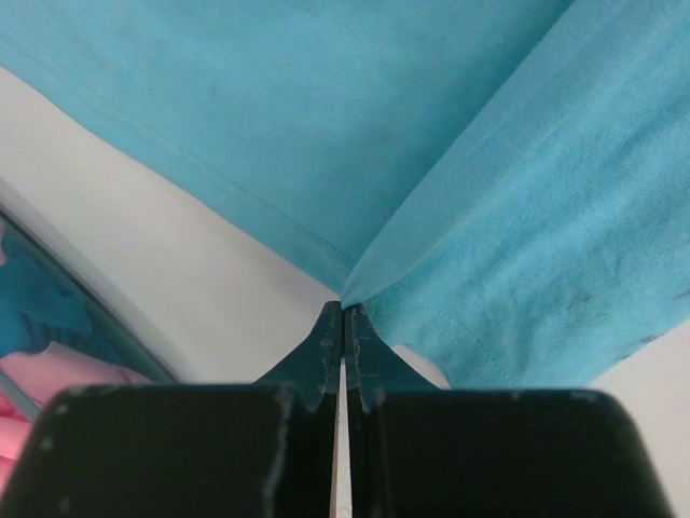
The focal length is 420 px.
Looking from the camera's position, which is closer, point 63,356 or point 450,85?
point 450,85

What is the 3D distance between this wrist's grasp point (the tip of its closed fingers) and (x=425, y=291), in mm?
34

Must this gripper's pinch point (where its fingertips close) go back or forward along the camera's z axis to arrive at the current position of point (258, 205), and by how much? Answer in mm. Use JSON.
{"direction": "forward", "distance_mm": 32}

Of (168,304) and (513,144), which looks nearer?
(513,144)

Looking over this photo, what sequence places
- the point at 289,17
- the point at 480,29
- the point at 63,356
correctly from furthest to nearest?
the point at 63,356
the point at 289,17
the point at 480,29

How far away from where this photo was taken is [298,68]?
150 mm

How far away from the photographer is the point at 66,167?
0.743 ft

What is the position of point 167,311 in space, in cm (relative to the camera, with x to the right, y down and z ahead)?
(-10.0, 3.4, 23.8)

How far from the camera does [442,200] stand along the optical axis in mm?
135

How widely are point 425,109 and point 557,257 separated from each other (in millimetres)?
67

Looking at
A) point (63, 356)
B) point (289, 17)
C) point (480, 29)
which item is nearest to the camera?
point (480, 29)

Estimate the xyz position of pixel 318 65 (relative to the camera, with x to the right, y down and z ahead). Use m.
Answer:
(-0.009, -0.064, 0.147)

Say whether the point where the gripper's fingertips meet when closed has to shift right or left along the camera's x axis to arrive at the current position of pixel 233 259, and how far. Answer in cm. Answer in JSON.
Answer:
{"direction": "left", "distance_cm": 5.1}

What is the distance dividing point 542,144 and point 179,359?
0.224 m

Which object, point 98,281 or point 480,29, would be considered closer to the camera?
point 480,29

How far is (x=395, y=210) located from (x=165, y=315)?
157 mm

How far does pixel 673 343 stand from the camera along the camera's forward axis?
0.135 meters

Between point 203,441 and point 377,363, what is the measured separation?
6.2 cm

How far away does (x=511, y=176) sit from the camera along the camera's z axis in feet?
0.426

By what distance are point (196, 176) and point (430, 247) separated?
0.111 m

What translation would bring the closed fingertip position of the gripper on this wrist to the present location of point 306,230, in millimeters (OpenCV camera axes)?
(-14, -26, 26)

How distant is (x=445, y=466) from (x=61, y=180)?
264 millimetres

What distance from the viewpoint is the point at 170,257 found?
219mm

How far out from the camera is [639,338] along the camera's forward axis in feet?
0.455

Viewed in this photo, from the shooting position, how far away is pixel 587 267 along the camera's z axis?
0.457 ft

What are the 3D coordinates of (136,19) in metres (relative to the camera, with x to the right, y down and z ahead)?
(-0.084, -0.092, 0.170)

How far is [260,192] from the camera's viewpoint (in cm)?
17.9
